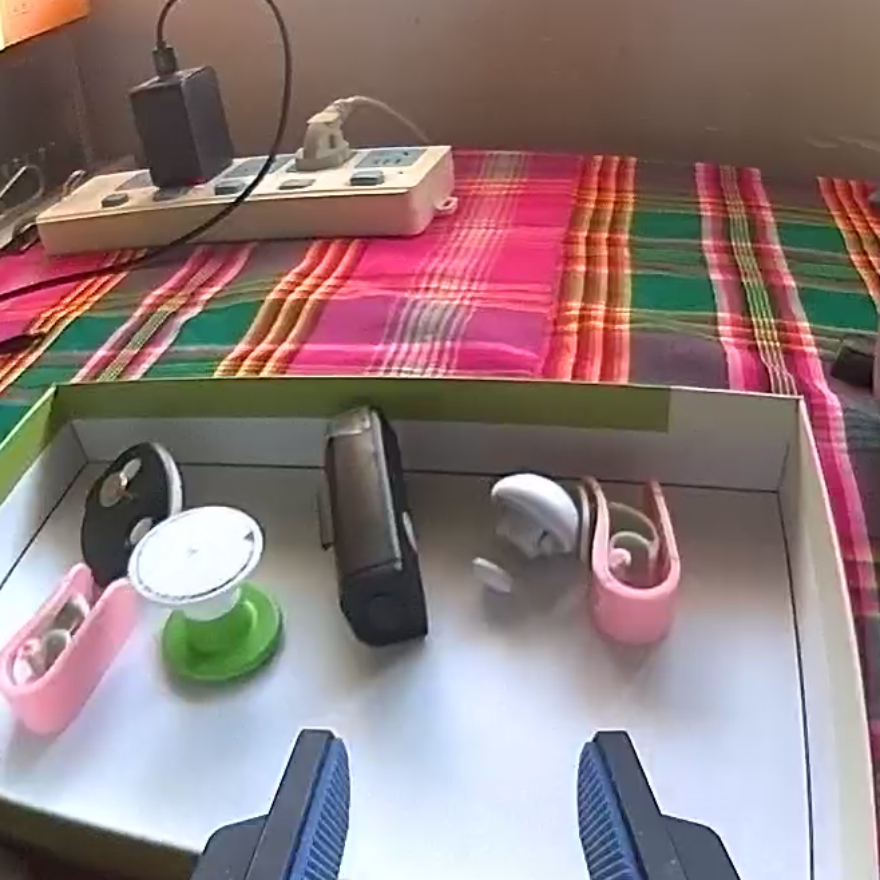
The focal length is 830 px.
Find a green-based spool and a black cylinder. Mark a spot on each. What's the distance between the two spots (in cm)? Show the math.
Green-based spool: at (209, 595), depth ~ 18.3 cm
Black cylinder: at (376, 535), depth ~ 19.7 cm
Difference in the image plane ~ 4.0 cm
Depth difference = 19.7 - 18.3 = 1.4 cm
Distance = sqrt(difference in the image plane**2 + depth difference**2) = sqrt(4.0**2 + 1.4**2) = 4.2 cm
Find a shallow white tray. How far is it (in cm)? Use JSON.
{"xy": [831, 589], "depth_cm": 16.9}
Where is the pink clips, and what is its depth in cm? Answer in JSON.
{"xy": [55, 655], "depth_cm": 20.3}
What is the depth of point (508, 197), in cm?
42.0
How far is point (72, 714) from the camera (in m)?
0.197
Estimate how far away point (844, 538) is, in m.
0.221
